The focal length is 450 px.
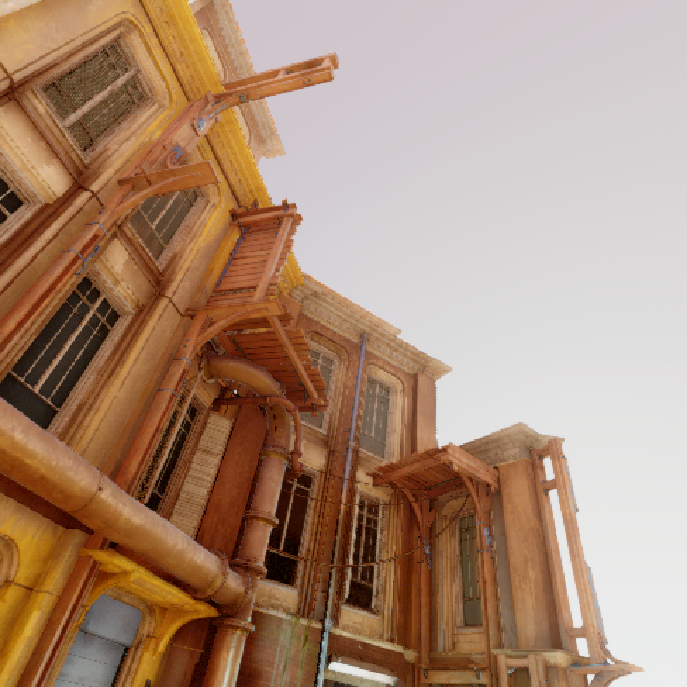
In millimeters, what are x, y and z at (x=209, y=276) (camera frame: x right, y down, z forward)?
(-2847, -1428, 9447)

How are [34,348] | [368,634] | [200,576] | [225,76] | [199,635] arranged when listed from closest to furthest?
1. [34,348]
2. [200,576]
3. [199,635]
4. [368,634]
5. [225,76]

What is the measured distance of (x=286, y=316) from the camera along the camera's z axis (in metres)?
8.85

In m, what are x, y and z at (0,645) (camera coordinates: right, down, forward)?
(-3.83, 3.36, 5.14)

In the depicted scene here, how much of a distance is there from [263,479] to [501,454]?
234 inches

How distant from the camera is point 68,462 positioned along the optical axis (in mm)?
4798

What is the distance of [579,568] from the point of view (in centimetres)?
885

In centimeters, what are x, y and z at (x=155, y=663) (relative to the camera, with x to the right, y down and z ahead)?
(-303, 513, 743)

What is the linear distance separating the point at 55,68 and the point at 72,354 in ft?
13.8

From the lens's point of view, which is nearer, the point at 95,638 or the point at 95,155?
the point at 95,638

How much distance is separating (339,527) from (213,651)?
3731 millimetres

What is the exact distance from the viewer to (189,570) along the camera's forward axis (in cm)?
674

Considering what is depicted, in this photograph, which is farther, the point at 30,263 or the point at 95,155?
the point at 95,155

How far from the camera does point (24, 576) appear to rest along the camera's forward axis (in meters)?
5.43

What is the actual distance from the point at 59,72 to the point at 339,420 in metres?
9.57

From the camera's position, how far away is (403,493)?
1216 cm

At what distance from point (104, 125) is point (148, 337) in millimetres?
3757

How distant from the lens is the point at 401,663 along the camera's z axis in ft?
33.1

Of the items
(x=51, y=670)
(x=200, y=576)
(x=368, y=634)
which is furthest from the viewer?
(x=368, y=634)

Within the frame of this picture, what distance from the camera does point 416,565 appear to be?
1142 centimetres

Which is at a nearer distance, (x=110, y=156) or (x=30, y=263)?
(x=30, y=263)

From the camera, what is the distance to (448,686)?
960 centimetres

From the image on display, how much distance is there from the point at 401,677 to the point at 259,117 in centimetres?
1814
